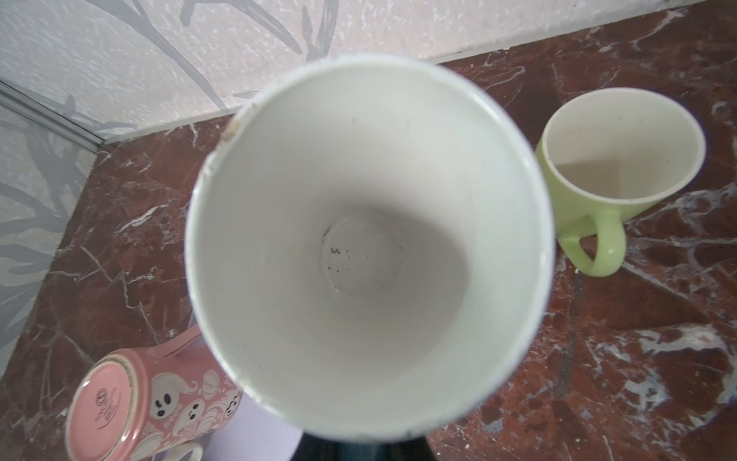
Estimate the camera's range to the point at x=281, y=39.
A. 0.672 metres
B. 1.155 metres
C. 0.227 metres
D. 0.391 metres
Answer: D
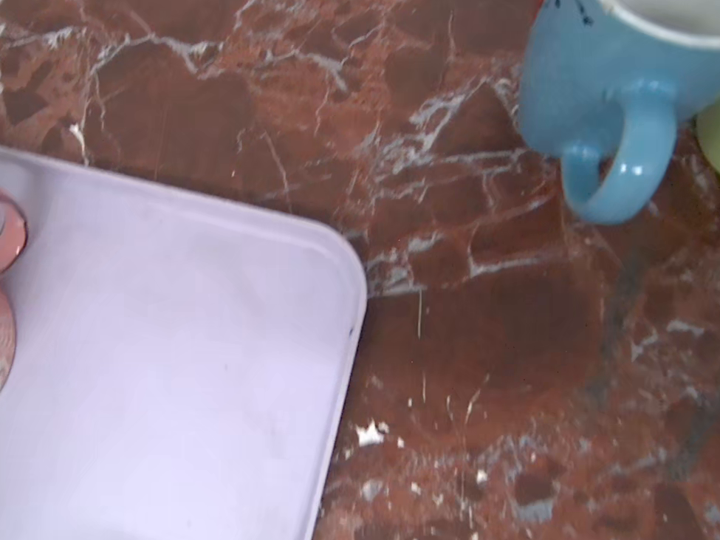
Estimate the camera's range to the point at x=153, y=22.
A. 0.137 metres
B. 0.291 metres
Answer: B
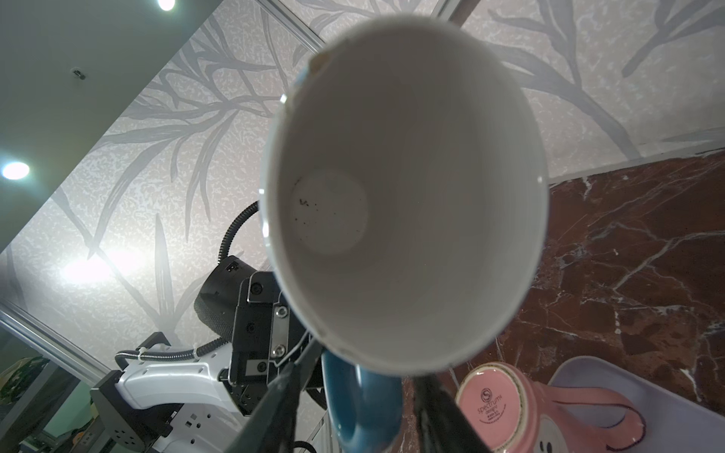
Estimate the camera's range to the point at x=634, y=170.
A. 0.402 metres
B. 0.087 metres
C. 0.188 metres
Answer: A
